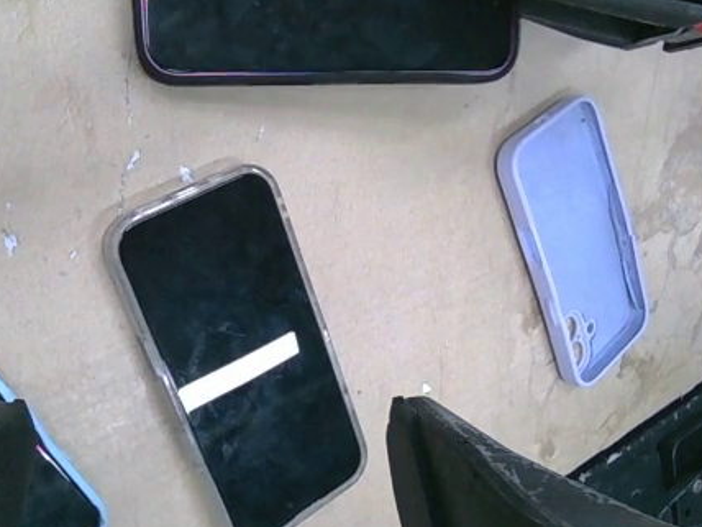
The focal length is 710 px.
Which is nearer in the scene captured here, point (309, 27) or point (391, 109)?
point (309, 27)

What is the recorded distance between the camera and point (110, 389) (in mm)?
256

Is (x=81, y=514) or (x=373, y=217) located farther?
(x=373, y=217)

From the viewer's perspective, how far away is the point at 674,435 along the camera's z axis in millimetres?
484

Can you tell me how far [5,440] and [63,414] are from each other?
0.133 meters

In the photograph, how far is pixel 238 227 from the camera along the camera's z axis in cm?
27.3

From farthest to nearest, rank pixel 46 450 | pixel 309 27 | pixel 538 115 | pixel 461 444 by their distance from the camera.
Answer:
pixel 538 115 > pixel 309 27 > pixel 46 450 > pixel 461 444

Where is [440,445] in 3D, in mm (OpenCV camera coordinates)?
(15, 31, 124)

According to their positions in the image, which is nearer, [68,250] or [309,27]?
[68,250]

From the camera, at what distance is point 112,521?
26.0 centimetres

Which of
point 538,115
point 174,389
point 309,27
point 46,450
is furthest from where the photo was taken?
point 538,115

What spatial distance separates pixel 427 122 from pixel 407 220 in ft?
0.154

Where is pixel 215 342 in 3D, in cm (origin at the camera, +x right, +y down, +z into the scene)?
(-5.3, 3.1, 27.0)

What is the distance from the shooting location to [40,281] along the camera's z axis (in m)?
0.237

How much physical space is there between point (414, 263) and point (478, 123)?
0.253 ft

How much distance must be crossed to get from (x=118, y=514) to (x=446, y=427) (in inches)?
7.46

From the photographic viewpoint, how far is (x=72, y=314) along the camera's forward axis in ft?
0.803

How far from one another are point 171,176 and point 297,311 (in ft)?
0.248

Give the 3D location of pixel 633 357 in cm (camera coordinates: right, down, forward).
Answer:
(17.3, 5.9, 46.1)

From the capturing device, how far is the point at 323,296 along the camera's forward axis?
0.313 meters

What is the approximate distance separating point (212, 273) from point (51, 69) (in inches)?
3.65

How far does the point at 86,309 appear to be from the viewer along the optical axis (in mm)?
248

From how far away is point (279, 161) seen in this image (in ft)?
0.963
